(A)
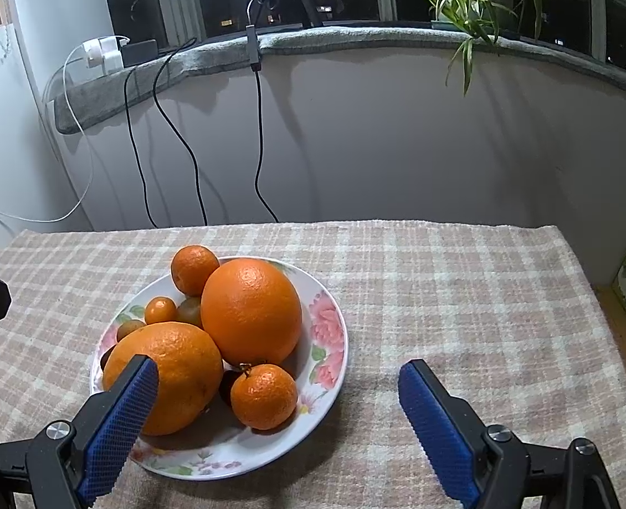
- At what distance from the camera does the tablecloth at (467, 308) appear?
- 0.255 meters.
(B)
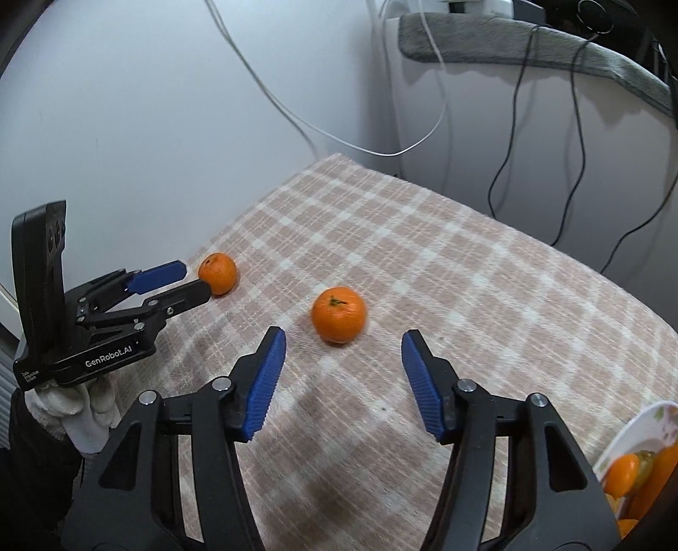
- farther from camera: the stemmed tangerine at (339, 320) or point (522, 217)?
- Point (522, 217).
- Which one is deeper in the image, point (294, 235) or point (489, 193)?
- Point (489, 193).
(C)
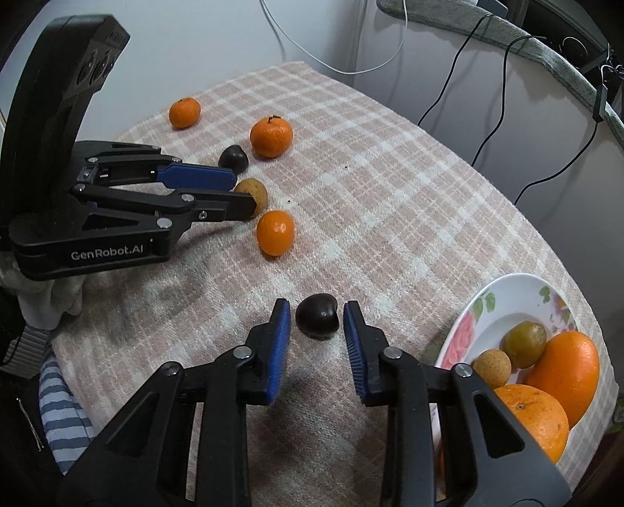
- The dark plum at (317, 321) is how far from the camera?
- 0.119 meters.
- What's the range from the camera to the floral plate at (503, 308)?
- 0.116 meters.
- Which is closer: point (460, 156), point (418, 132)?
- Point (418, 132).
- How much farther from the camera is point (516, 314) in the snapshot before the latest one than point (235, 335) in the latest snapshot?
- 0.029 meters.
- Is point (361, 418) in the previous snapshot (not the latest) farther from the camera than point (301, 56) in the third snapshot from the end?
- No.
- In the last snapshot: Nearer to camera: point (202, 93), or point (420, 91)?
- Point (202, 93).
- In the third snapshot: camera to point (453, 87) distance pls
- 0.299 meters.
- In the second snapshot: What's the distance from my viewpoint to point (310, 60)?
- 0.262 meters.
